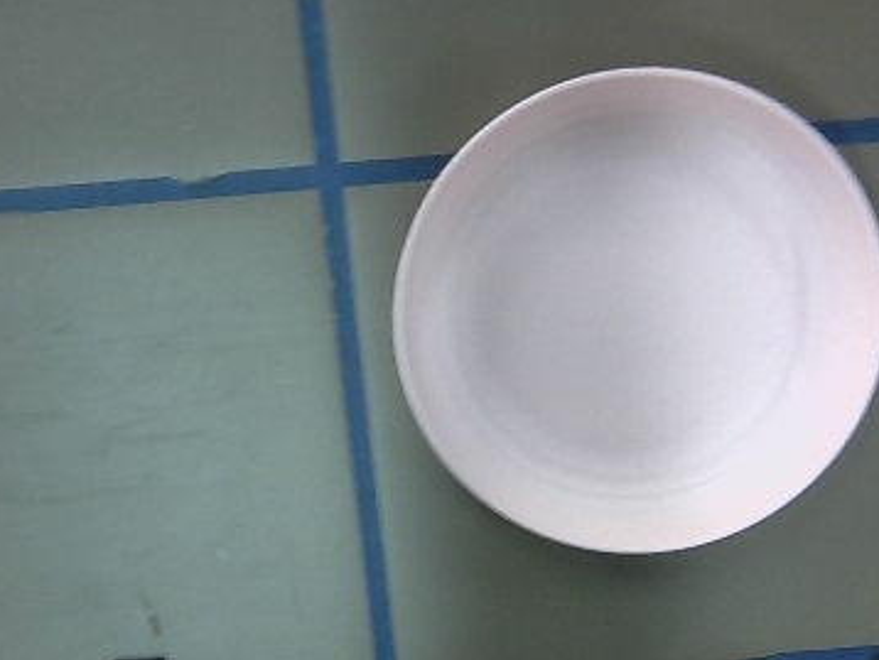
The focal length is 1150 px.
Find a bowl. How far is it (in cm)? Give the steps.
Position in the image: (644, 300)
Edge pixels: (642, 69), (642, 550)
Span in the image = 550 - 69 = 481 px
Physical span: about 19.6 cm
Depth = focal length * physical span / span in the image = 1150 * 19.6 / 481 = 46.9 cm
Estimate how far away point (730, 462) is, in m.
0.493
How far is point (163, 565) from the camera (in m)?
0.510
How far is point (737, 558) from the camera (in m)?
0.517
